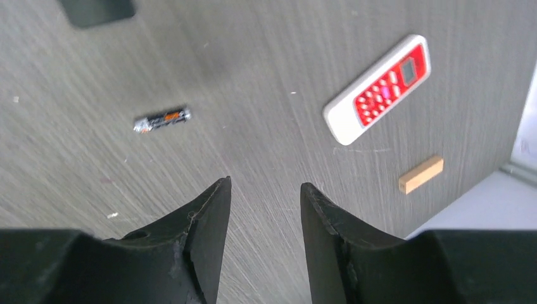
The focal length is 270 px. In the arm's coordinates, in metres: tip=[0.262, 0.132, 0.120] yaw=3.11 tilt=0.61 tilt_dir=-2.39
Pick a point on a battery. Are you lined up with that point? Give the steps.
Battery: at (178, 115)
Spot straight below the gripper: (211, 121)
Offset right in the picture: about -0.026 m
Offset up in the picture: about 0.009 m
Picture right, in the arm's axes = (cos(yaw), sin(yaw)) = (cos(3.11), sin(3.11)) = (-1.000, 0.032)
Picture up, in the arm's axes = (-sin(yaw), cos(yaw)) = (-0.032, -1.000)
Move = offset right * picture right + offset up * picture up = -0.026 * (-1.000, 0.032) + 0.009 * (-0.032, -1.000) = (0.026, -0.010) m
New position = tip + move = (0.262, 0.132) + (0.026, -0.010) = (0.288, 0.122) m
Distance to move = sqrt(0.026^2 + (-0.010)^2) = 0.028 m
Lined up (within 0.02 m)? 0.028 >= 0.02, so no
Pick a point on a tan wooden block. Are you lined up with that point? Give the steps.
Tan wooden block: at (429, 168)
Spot straight below the gripper: (211, 121)
Offset right in the picture: about 0.316 m
Offset up in the picture: about -0.119 m
Picture right, in the arm's axes = (cos(yaw), sin(yaw)) = (cos(3.11), sin(3.11)) = (-1.000, 0.032)
Picture up, in the arm's axes = (-sin(yaw), cos(yaw)) = (-0.032, -1.000)
Move = offset right * picture right + offset up * picture up = 0.316 * (-1.000, 0.032) + (-0.119) * (-0.032, -1.000) = (-0.312, 0.129) m
New position = tip + move = (0.262, 0.132) + (-0.312, 0.129) = (-0.050, 0.261) m
Distance to move = sqrt((-0.312)^2 + 0.129^2) = 0.338 m
Lined up (within 0.02 m)? 0.338 >= 0.02, so no
